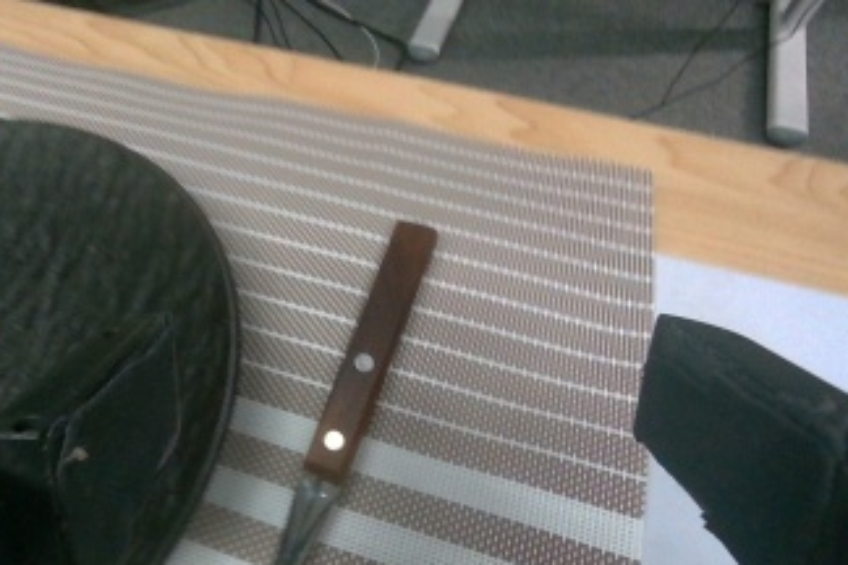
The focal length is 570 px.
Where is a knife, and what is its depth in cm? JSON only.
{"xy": [359, 377], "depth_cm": 17.9}
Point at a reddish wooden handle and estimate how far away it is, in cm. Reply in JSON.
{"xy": [349, 411], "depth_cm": 17.4}
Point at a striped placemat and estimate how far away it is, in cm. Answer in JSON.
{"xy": [482, 529], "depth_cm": 16.3}
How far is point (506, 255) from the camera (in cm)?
21.4
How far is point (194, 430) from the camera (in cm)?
15.8
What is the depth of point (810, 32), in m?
1.307
